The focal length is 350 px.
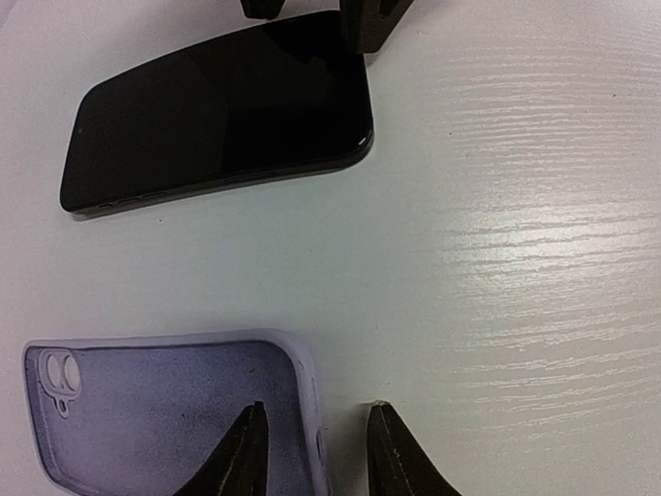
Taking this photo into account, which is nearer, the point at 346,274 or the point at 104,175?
the point at 346,274

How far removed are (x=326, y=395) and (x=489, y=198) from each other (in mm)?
79

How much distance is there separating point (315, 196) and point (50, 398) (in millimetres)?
161

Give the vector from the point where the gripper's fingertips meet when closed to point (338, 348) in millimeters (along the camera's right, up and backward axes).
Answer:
(6, 20, -11)

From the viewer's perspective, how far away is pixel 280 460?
0.099m

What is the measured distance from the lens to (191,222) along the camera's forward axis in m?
0.125

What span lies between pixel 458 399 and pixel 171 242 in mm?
113

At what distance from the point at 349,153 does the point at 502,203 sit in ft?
0.168

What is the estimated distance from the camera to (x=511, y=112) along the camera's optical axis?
104 millimetres

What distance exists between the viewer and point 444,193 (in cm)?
10.5

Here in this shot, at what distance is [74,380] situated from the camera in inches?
4.84

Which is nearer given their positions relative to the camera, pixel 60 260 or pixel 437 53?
pixel 437 53

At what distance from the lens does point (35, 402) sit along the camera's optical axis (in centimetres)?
12.7

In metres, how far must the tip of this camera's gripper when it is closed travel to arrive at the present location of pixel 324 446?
0.013

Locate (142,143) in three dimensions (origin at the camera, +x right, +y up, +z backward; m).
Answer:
(-0.075, 0.042, -0.131)

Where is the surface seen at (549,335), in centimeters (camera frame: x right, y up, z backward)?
(6.9, -2.8, -8.8)

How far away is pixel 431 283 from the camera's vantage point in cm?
10.1

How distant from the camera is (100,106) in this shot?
5.67 inches

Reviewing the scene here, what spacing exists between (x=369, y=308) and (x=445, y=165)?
5.1 centimetres

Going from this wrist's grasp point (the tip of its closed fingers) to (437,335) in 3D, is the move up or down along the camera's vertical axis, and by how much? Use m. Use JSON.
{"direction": "up", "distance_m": 0.025}

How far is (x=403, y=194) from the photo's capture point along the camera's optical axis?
108 mm

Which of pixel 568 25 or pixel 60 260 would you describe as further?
pixel 60 260

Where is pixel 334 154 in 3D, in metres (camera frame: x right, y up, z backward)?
(0.004, 0.028, -0.110)

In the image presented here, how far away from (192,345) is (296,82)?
0.333 feet

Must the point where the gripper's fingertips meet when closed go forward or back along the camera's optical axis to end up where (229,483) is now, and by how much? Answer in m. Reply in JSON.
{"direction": "back", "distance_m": 0.036}
